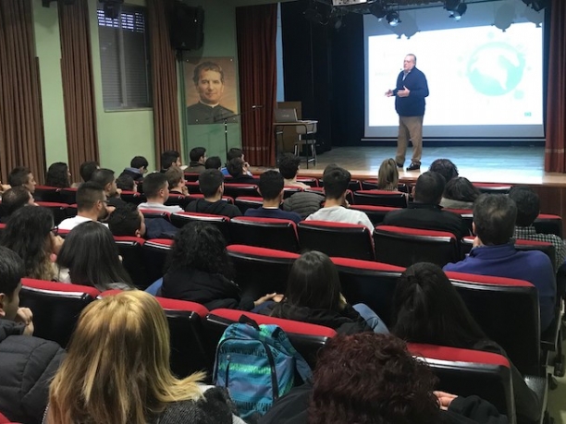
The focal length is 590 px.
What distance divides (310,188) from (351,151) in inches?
234

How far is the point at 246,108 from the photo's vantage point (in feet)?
32.6

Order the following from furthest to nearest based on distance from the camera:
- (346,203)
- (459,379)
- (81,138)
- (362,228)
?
(81,138) > (346,203) > (362,228) > (459,379)

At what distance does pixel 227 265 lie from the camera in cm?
241

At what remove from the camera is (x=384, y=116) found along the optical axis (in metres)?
11.0

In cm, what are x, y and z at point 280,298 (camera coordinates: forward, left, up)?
(243, 1, -36)

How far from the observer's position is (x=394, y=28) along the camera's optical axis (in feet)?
34.7

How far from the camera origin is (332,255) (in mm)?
3225

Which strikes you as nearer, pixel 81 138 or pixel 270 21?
pixel 81 138

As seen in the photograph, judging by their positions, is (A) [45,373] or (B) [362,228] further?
(B) [362,228]

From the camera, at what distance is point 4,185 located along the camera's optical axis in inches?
254

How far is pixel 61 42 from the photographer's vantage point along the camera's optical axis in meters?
7.36

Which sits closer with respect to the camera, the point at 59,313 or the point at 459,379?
the point at 459,379

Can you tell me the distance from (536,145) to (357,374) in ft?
34.7

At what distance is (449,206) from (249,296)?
6.90 feet

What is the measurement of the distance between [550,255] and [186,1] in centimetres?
811

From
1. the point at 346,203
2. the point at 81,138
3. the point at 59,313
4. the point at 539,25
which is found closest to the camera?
the point at 59,313

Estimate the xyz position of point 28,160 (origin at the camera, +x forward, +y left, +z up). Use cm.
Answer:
(701, 300, 61)

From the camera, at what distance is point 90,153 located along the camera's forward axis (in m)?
7.82

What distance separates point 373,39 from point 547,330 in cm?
899

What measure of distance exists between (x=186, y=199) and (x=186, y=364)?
280 centimetres

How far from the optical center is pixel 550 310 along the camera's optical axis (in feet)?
8.38

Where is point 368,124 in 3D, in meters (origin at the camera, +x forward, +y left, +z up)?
(11.51, -1.67, 1.72)
